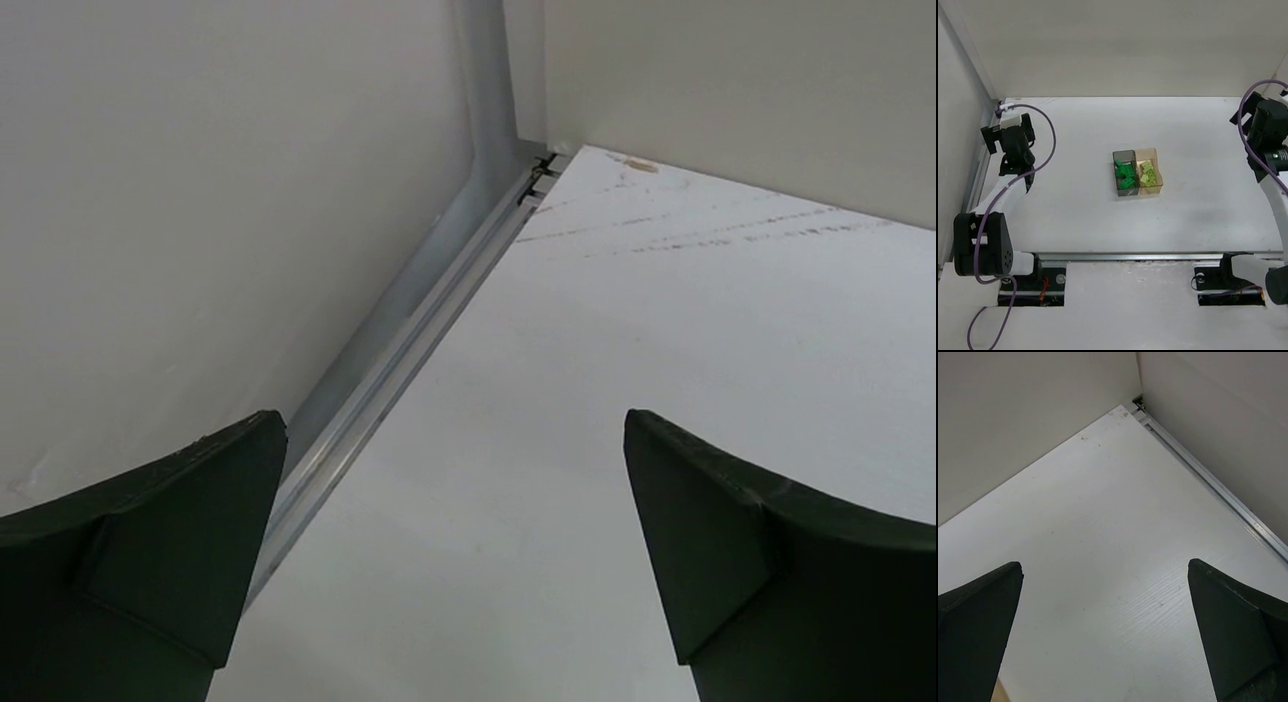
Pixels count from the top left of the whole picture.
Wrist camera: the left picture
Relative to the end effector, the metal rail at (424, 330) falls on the left.
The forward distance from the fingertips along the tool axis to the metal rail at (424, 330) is 20.9cm.
